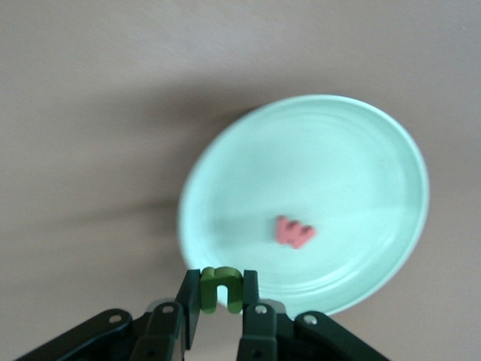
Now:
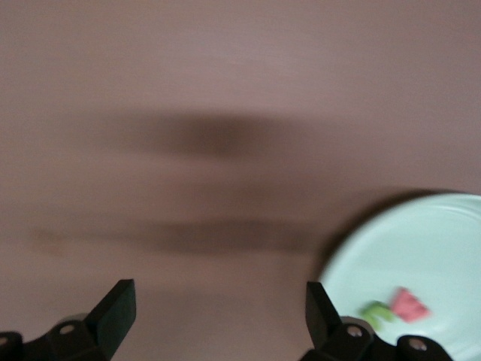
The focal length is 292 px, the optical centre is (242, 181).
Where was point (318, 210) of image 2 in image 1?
[162, 161]
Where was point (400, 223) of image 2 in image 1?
[250, 152]
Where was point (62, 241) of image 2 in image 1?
out of view
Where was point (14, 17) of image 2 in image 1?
out of view
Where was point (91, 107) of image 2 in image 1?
out of view
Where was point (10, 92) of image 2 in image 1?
out of view
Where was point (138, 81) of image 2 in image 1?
out of view
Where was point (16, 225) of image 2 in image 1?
out of view
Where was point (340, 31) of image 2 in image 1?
out of view
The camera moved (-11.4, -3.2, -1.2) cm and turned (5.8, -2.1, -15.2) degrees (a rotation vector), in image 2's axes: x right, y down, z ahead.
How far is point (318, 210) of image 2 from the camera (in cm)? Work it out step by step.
In image 1: (162, 161)
Lens distortion: small
With the camera's turn undone = (162, 161) rotated by (-5.8, 2.1, 15.2) degrees = (178, 172)
Parallax in x = 178 - 318 = -140 px
Pixels from centre = 178 - 242 = -64 px
Depth = (focal length × move right - pixels from centre × move ahead) / parallax = (292 × (-11.4) - (-64) × (-1.2)) / (-140) = (-3328.8 - 76.8) / (-140) = -3405.6 / (-140) = 24.3 cm
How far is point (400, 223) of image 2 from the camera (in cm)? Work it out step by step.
In image 1: (250, 152)
Lens distortion: small
With the camera's turn undone = (250, 152) rotated by (-5.8, 2.1, 15.2) degrees = (264, 186)
Parallax in x = 264 - 400 = -136 px
Pixels from centre = 264 - 242 = 22 px
Depth = (focal length × move right - pixels from centre × move ahead) / parallax = (292 × (-11.4) - 22 × (-1.2)) / (-136) = (-3328.8 - (-26.4)) / (-136) = -3302.4 / (-136) = 24.3 cm
